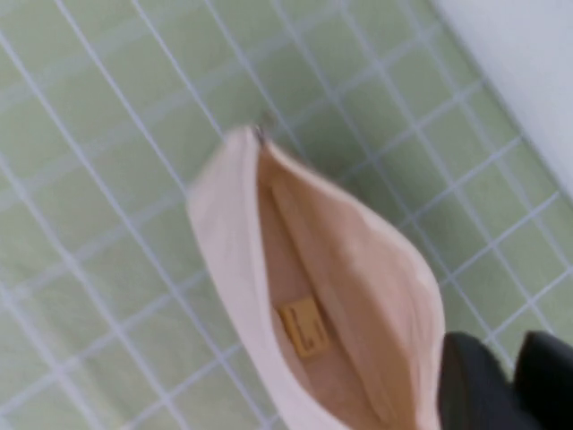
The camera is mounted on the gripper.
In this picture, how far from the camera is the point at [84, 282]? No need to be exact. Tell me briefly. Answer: Maybe 311 millimetres.
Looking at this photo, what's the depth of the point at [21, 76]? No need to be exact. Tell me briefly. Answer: Depth: 318 millimetres.
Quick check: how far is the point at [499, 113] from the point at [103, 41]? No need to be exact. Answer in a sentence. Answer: They're about 275 millimetres apart.
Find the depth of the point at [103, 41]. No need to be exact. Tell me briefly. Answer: Maybe 332 millimetres.
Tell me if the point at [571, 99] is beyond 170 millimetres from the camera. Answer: Yes.
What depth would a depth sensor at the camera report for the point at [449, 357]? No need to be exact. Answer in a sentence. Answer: It's about 104 millimetres away.
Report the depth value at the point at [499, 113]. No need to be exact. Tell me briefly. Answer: About 393 millimetres from the camera.
